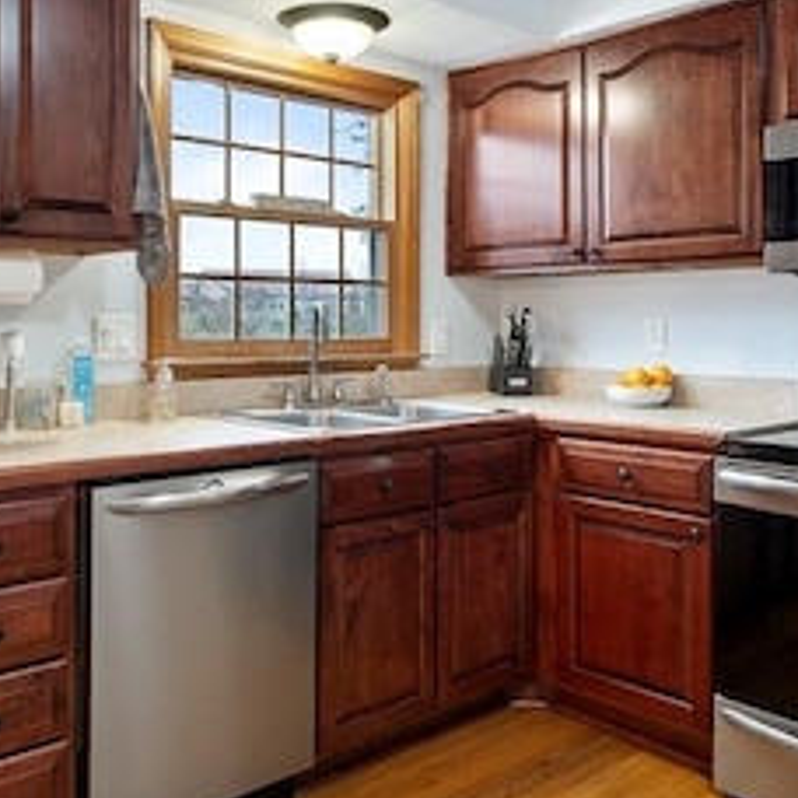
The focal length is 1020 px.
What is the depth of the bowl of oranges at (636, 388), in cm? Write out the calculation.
Edge pixels: (605, 392), (675, 382)
Real size ≈ 22.8 cm
Size in pixels = √((675 - 605)² + (392 - 382)²) = 71 px
Depth = focal length × real size / size in pixels = 1020 × 22.8 / 71 = 327.5 cm
